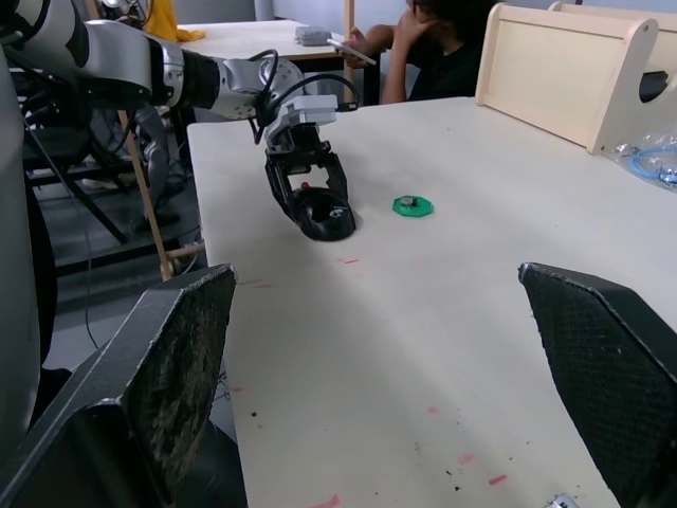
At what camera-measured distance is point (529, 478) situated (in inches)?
8.90

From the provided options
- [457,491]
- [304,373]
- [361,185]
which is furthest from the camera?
[361,185]

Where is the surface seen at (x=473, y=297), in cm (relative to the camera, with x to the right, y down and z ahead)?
(11.6, 4.1, 35.1)

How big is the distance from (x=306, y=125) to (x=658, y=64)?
550 millimetres

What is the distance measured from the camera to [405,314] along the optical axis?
337 mm

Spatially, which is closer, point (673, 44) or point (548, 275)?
point (548, 275)

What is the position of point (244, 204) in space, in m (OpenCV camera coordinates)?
(-0.111, -0.055, 0.498)

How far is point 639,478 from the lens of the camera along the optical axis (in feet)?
0.208

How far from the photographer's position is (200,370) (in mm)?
77

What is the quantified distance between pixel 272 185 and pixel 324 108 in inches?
4.04

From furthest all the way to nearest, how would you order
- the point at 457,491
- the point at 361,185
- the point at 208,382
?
1. the point at 361,185
2. the point at 457,491
3. the point at 208,382

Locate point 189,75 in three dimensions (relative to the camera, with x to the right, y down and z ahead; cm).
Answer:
(-15.6, -18.5, 43.4)

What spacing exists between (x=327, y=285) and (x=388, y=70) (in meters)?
0.975

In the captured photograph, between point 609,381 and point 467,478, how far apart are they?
19.0 centimetres

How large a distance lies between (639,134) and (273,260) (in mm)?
583

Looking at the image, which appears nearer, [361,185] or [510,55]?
[361,185]

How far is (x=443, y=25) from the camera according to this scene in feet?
3.594

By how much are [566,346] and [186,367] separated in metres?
0.074

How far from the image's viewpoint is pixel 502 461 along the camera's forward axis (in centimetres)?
23.4

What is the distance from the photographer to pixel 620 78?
21.80 inches

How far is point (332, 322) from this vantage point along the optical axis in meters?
0.332

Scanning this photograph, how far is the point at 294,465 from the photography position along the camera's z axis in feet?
0.773

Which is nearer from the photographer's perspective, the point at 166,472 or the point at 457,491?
the point at 166,472
